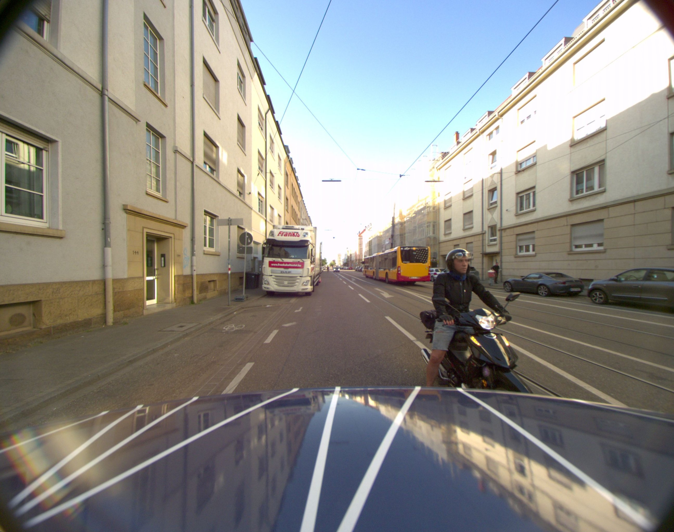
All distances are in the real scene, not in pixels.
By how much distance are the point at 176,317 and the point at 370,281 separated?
19.5 metres

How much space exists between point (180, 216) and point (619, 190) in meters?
20.3

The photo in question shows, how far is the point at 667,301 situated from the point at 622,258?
5.75m

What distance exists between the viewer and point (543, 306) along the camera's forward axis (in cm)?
972

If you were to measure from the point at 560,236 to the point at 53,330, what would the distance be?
22.4 meters

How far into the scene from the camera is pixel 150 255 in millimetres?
7830

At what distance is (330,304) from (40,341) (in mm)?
7820

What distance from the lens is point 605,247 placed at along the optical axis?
41.3ft

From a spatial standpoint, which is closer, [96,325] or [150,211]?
[96,325]

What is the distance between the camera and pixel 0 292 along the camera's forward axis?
150 inches

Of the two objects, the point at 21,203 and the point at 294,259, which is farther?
the point at 294,259

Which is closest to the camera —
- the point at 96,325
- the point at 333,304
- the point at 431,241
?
the point at 96,325

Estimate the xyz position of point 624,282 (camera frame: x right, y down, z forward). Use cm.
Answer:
(1088, 53, 900)

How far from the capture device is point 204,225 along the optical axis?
10485 millimetres

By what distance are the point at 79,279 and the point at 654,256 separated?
20.6 m

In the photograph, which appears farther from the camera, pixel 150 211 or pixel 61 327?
pixel 150 211

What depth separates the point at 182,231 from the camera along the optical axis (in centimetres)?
859

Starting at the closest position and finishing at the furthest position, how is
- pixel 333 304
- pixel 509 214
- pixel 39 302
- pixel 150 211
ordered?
1. pixel 39 302
2. pixel 150 211
3. pixel 333 304
4. pixel 509 214

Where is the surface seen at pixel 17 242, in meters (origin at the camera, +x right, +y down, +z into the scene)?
(-5.40, -0.44, 3.98)

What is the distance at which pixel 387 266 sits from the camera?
76.6 ft

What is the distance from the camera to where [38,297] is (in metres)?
4.28

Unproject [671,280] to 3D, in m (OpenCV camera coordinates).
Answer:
(10.78, 0.37, 7.65)

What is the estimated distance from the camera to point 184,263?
342 inches
